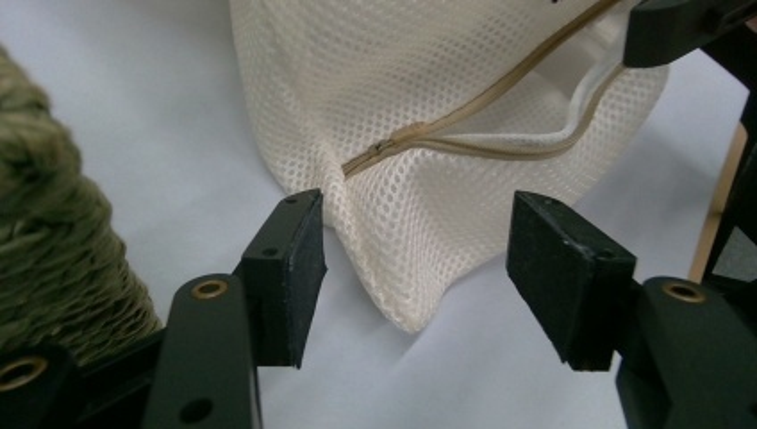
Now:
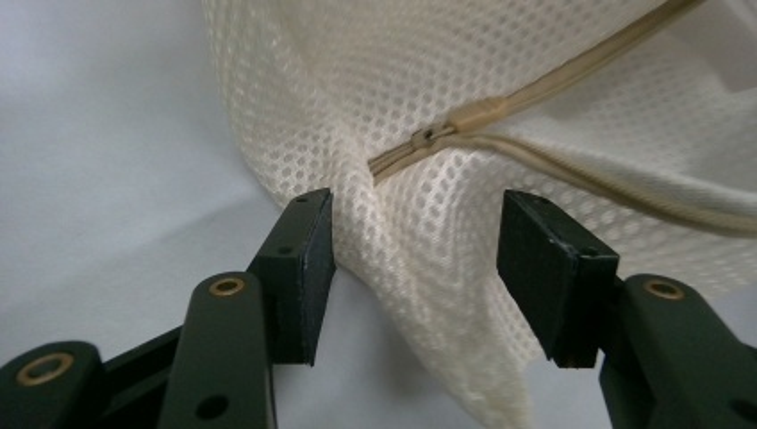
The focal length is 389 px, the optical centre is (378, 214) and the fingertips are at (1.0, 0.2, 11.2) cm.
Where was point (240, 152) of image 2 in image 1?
[261, 157]
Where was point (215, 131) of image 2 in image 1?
[243, 142]
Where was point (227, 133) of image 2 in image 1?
[253, 142]
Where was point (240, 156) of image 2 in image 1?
[261, 159]
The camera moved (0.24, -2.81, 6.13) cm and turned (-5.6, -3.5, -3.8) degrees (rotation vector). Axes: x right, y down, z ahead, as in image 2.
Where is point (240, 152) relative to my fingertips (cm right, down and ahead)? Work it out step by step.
Same point in image 1: (261, 157)
Lens distortion: small
With the camera's turn undone = (261, 157) rotated by (5.6, 3.5, 3.8) degrees = (290, 112)
Disparity in x = 290 - 240 = 50 px
Pixels from centre = 290 - 378 = -88 px
Depth = (focal length * move right - pixels from centre * move ahead) / disparity = (389 * 0.24 - (-88) * 6.13) / 50 = (93.36 - (-539.44)) / 50 = 632.8 / 50 = 12.7 cm
Right of the camera = (x - centre x) * depth / focal length = (240 - 378) * 12.7 / 389 = -4.5 cm
Down from the camera = (y - centre y) * depth / focal length = (152 - 214) * 12.7 / 389 = -2.0 cm
Offset = (right, down, depth) - fingertips = (-4.5, -2.0, 12.7) - (1.0, 0.2, 11.2) = (-5.5, -2.2, 1.5) cm
Is that point where the fingertips would close? no
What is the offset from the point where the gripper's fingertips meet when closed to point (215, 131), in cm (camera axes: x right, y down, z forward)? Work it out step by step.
Same point in image 1: (243, 142)
Lens distortion: small
With the camera's turn undone = (243, 142) rotated by (5.6, 3.5, 3.8) degrees = (273, 95)
Disparity in x = 273 - 215 = 58 px
Pixels from centre = 273 - 378 = -105 px
Depth = (focal length * move right - pixels from centre * move ahead) / disparity = (389 * 0.24 - (-105) * 6.13) / 58 = (93.36 - (-643.65)) / 58 = 737.01 / 58 = 12.7 cm
Right of the camera = (x - centre x) * depth / focal length = (215 - 378) * 12.7 / 389 = -5.3 cm
Down from the camera = (y - centre y) * depth / focal length = (131 - 214) * 12.7 / 389 = -2.7 cm
Offset = (right, down, depth) - fingertips = (-5.3, -2.7, 12.7) - (1.0, 0.2, 11.2) = (-6.3, -2.9, 1.5) cm
Is that point where the fingertips would close? no
